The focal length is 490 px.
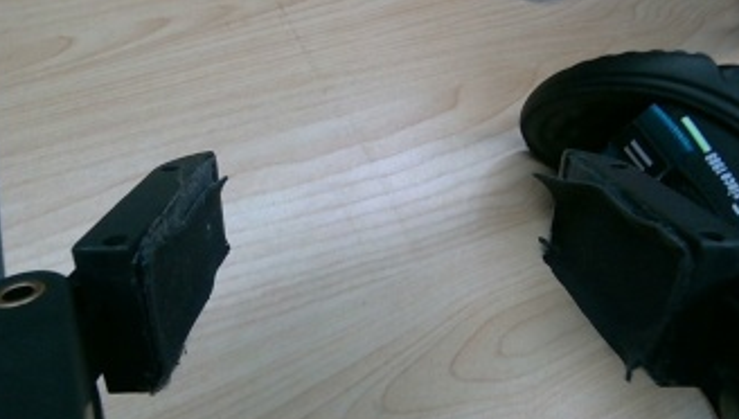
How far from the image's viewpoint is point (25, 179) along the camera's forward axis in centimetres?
20.6

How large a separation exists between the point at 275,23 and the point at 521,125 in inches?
5.77

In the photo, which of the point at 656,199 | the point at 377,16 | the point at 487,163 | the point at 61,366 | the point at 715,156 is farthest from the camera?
the point at 377,16

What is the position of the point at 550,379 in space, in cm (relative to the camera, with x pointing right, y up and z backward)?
(7.0, -6.6, -19.3)

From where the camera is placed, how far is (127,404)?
0.555 ft

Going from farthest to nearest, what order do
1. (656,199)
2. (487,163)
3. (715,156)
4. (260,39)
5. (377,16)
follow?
1. (377,16)
2. (260,39)
3. (487,163)
4. (715,156)
5. (656,199)

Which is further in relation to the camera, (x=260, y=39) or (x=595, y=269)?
(x=260, y=39)

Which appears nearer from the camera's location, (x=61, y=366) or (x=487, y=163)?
(x=61, y=366)

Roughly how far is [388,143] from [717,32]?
243 millimetres

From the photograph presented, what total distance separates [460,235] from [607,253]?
0.130 meters

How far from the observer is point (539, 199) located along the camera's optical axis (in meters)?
0.235

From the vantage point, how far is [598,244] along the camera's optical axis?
0.092 meters

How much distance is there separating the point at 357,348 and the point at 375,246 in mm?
44

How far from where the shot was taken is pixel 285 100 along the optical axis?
245 mm

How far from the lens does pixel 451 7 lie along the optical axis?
0.296 meters

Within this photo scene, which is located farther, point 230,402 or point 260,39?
point 260,39

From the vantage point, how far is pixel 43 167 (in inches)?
8.23

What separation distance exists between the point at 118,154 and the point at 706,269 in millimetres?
220

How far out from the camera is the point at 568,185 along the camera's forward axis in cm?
9.9

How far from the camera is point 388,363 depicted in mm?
188

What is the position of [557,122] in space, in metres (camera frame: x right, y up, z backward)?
(0.080, 0.037, -0.209)

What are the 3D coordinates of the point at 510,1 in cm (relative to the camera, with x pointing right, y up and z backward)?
(8.9, 13.2, -30.7)
